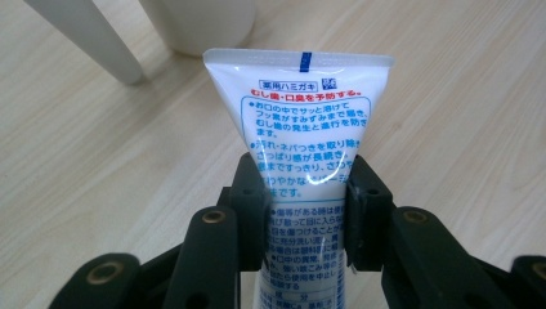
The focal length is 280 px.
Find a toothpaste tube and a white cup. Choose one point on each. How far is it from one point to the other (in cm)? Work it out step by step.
Toothpaste tube: pixel (300, 97), depth ≈ 8.5 cm
White cup: pixel (200, 25), depth ≈ 15.4 cm
Difference in the image plane ≈ 7.3 cm
Depth difference = 15.4 - 8.5 = 6.9 cm
Distance = √(difference in the image plane² + depth difference²) = √(7.3² + 6.9²) = 10.0 cm
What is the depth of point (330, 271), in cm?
8.7
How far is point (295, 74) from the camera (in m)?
0.086
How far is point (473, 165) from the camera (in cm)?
18.2
